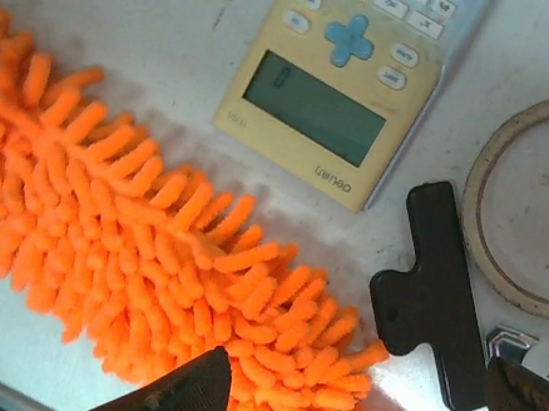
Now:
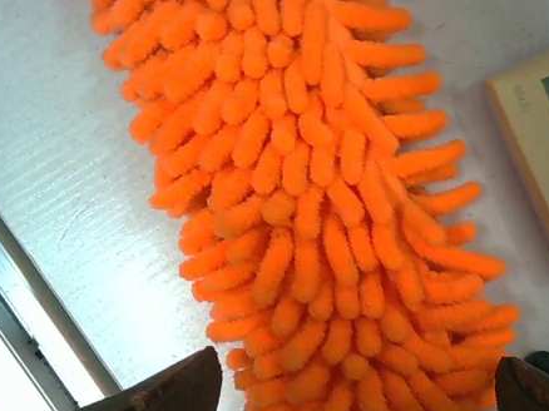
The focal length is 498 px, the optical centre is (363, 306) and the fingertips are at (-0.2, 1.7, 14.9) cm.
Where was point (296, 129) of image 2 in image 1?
[101, 248]
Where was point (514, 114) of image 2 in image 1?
[239, 133]
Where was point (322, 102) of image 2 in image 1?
[108, 222]
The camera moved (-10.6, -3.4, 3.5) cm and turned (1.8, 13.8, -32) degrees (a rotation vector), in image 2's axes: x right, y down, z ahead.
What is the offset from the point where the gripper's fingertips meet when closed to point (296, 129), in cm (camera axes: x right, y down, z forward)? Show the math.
Match in image 1: (101, 248)
Lens distortion: small
Corrected for the turn = (101, 248) rotated by (-1.8, -13.8, 32) degrees = (15, 69)
Disparity in x = 15 − 296 = -281 px
Pixels from centre = 15 − 363 = -348 px
Depth = (focal length × move right − pixels from centre × move ahead) ÷ disparity = (498 × (-10.6) − (-348) × 3.5) ÷ (-281) = (-5278.8 − (-1218)) ÷ (-281) = -4060.8 ÷ (-281) = 14.5 cm
Right of the camera = (x − centre x) × depth ÷ focal length = (296 − 363) × 14.5 ÷ 498 = -2.0 cm
Down from the camera = (y − centre y) × depth ÷ focal length = (129 − 306) × 14.5 ÷ 498 = -5.2 cm
From the fingertips = (right, down, depth) − fingertips = (-2.0, -5.2, 14.5) − (-0.2, 1.7, 14.9) = (-1.8, -6.9, -0.4) cm
Would closing now pinch that exact spot? no
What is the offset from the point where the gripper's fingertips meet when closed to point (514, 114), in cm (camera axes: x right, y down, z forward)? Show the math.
Match in image 1: (239, 133)
Lens distortion: small
Corrected for the turn = (239, 133) rotated by (-1.8, -13.8, 32) degrees = (228, 64)
Disparity in x = 228 − 514 = -286 px
Pixels from centre = 228 − 363 = -135 px
Depth = (focal length × move right − pixels from centre × move ahead) ÷ disparity = (498 × (-10.6) − (-135) × 3.5) ÷ (-286) = (-5278.8 − (-472.5)) ÷ (-286) = -4806.3 ÷ (-286) = 16.8 cm
Right of the camera = (x − centre x) × depth ÷ focal length = (514 − 363) × 16.8 ÷ 498 = 5.1 cm
Down from the camera = (y − centre y) × depth ÷ focal length = (114 − 306) × 16.8 ÷ 498 = -6.5 cm
From the fingertips = (right, down, depth) − fingertips = (5.1, -6.5, 16.8) − (-0.2, 1.7, 14.9) = (5.3, -8.2, 1.9) cm
Would closing now pinch that exact spot? no
